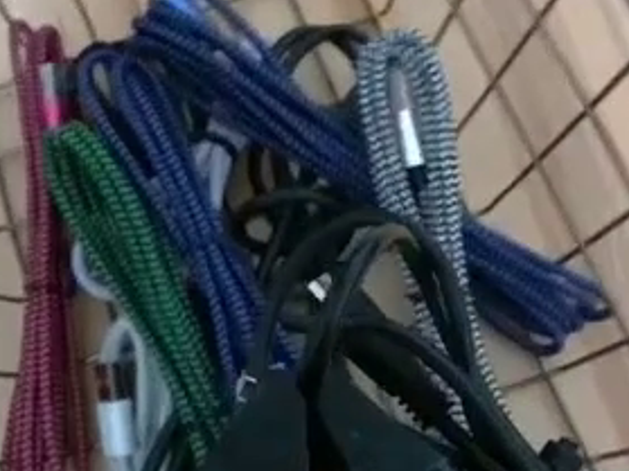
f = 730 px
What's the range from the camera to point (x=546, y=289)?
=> 23.8cm
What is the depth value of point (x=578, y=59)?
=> 27.7cm
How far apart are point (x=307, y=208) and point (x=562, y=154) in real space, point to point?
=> 9.5cm
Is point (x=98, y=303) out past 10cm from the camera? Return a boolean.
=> True
